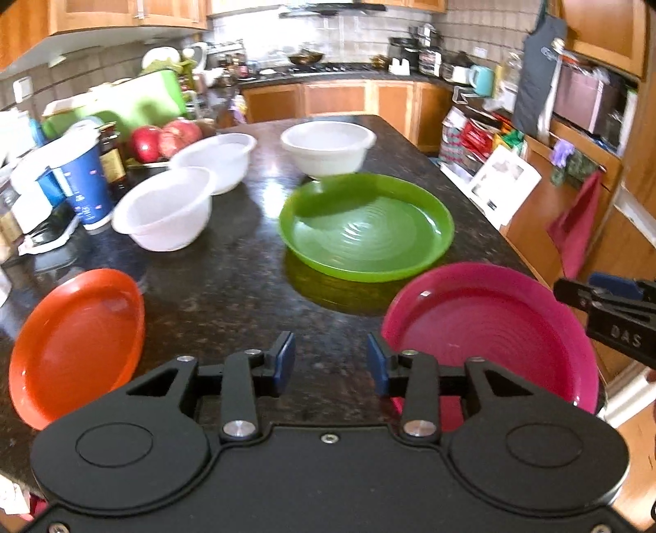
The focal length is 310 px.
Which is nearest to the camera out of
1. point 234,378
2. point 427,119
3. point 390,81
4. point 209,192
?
point 234,378

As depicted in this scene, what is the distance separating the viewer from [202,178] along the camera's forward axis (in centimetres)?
32.8

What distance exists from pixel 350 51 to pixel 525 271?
3.135 metres

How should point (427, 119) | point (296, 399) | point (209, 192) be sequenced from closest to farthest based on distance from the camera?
point (296, 399) → point (209, 192) → point (427, 119)

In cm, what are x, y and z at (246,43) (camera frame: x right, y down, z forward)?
(-81.4, -216.8, 229.6)

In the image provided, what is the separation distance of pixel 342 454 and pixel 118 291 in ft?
0.989

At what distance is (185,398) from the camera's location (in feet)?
0.233

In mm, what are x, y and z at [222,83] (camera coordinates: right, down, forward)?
(-880, -1500, 2059)

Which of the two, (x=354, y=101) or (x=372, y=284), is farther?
(x=354, y=101)

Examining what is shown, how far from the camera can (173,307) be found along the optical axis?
0.845ft

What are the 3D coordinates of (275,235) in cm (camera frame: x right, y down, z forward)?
(-6.1, -3.5, 33.1)

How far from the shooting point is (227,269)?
29.4cm

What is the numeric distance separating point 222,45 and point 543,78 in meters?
2.637

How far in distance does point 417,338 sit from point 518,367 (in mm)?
89

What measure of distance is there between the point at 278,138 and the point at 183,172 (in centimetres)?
27.9

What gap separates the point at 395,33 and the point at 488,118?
1.618 m

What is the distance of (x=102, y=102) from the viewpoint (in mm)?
486

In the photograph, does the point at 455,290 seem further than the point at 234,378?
Yes

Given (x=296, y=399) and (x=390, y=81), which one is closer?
(x=296, y=399)

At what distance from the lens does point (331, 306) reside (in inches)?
10.17

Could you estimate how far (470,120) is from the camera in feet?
6.196

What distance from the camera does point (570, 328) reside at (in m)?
0.205

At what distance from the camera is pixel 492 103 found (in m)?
1.585
